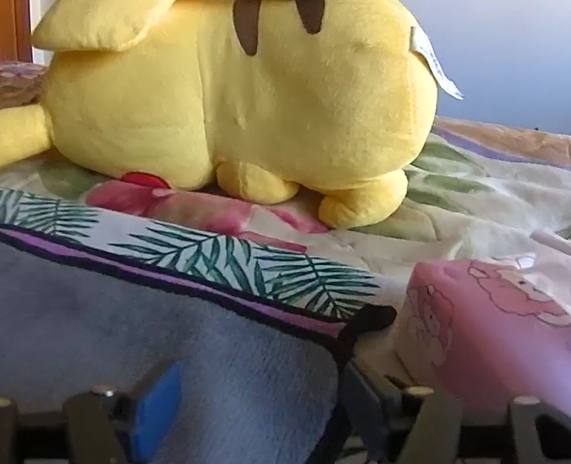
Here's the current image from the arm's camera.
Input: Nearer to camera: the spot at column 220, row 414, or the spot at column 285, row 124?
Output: The spot at column 220, row 414.
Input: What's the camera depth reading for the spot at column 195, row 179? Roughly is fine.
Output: 422 mm.
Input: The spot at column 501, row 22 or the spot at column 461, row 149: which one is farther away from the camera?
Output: The spot at column 501, row 22.
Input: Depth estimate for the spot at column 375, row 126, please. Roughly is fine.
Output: 367 mm.
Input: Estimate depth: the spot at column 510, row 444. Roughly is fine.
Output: 74 mm.
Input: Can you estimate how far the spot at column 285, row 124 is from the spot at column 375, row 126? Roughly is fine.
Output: 72 mm.
